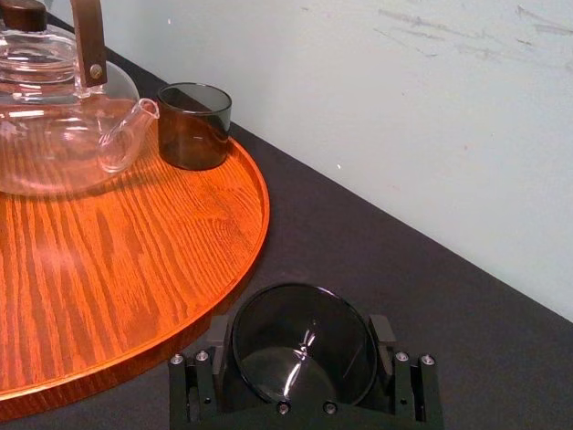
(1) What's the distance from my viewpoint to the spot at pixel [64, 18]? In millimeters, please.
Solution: 629 mm
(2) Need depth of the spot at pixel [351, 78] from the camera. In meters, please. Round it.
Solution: 0.33 m
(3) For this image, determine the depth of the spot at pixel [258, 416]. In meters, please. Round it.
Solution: 0.12 m
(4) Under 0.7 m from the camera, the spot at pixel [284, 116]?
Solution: Yes
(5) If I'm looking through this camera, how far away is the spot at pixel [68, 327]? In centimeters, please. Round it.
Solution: 20 cm
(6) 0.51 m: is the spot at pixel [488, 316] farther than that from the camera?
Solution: No
